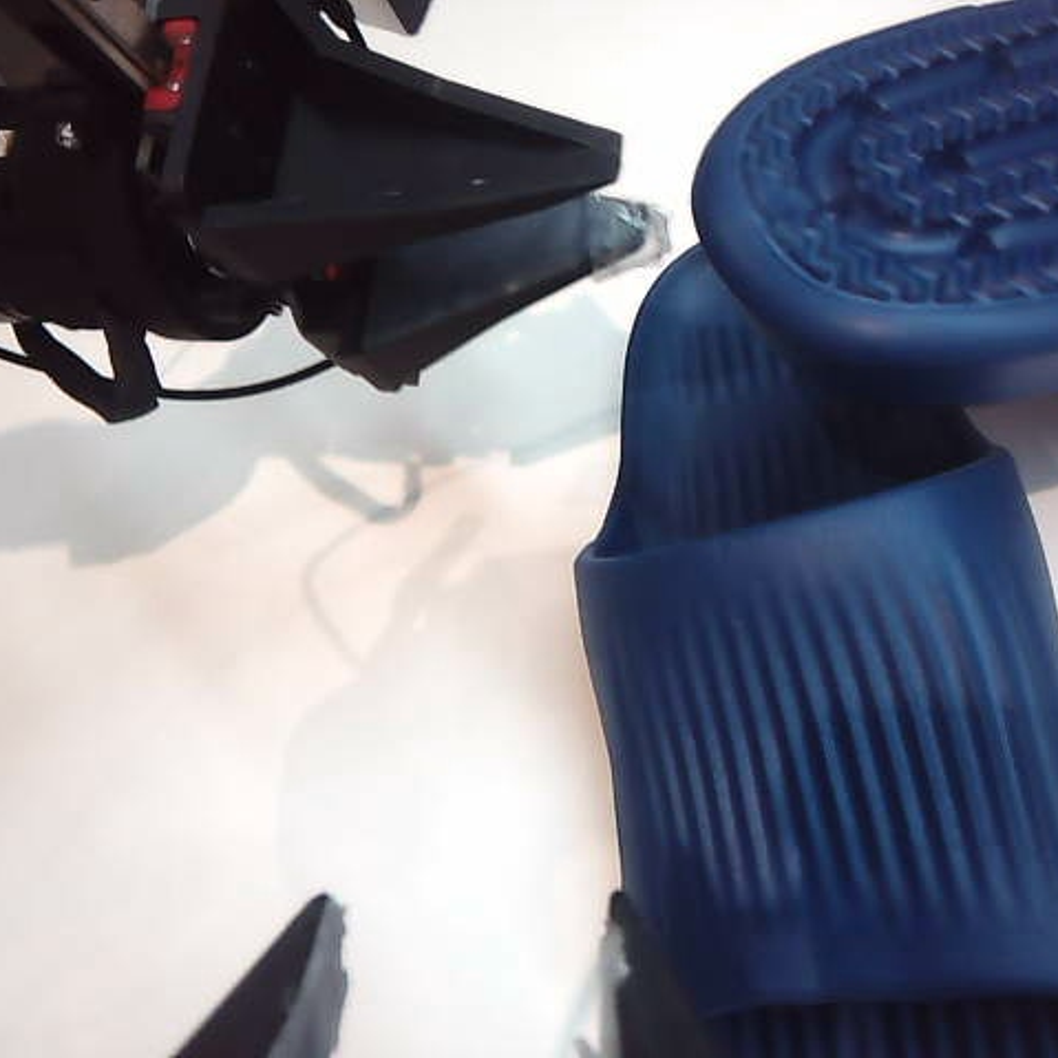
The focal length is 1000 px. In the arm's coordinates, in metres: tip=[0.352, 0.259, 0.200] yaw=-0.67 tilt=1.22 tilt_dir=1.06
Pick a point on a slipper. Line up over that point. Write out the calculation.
Slipper: at (886, 853)
Going straight down, the gripper lands: below the image
Offset right in the image ≈ 0.028 m
Offset up in the image ≈ 0.035 m
Image right, in the arm's axes = (cos(yaw), sin(yaw)) = (cos(-0.67), sin(-0.67)) = (0.784, -0.621)
Image up, in the arm's axes = (-sin(yaw), cos(yaw)) = (0.621, 0.784)
Move = offset right × image right + offset up × image up = 0.028 × (0.784, -0.621) + 0.035 × (0.621, 0.784) = (0.044, 0.010) m
Target = tip + move = (0.352, 0.259) + (0.044, 0.010) = (0.396, 0.269) m
Distance to move = √(0.044² + 0.010²) = 0.045 m
Lined up already (within 0.02 m)? 0.045 ≥ 0.02, so no
